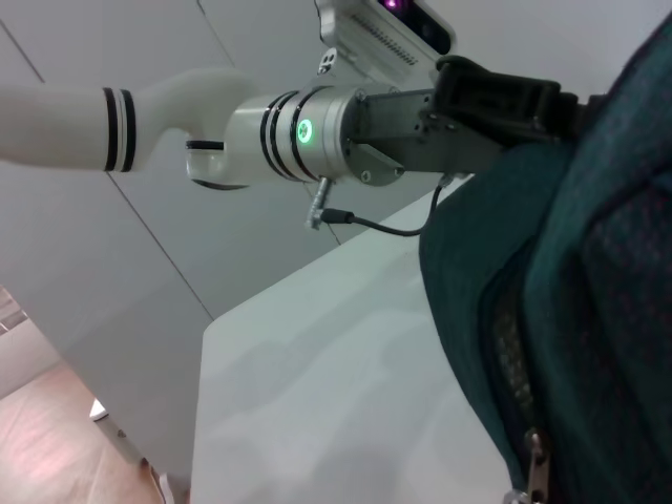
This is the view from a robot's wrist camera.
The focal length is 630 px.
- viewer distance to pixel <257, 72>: 1.45 metres
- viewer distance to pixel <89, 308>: 1.59 metres
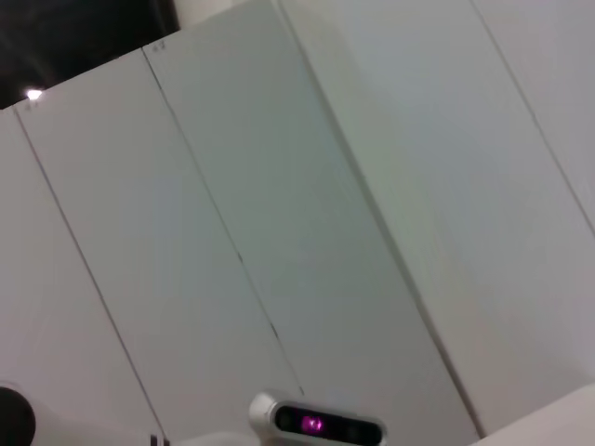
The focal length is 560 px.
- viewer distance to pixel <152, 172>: 1.54 metres
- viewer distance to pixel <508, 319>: 0.94 metres
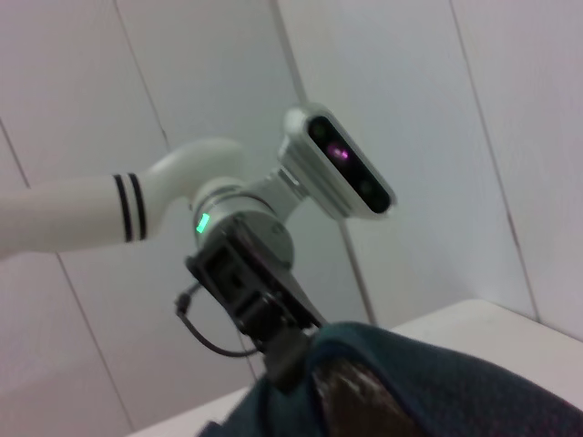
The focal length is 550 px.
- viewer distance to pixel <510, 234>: 0.70 metres
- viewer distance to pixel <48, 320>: 1.53 metres
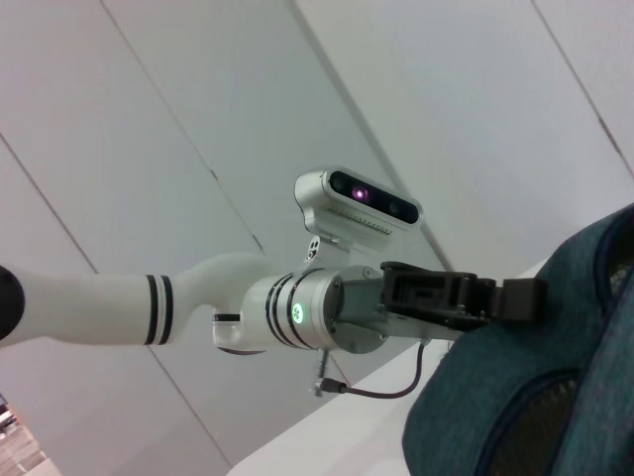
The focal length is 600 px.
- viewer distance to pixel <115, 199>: 1.51 metres
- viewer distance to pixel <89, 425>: 1.55 metres
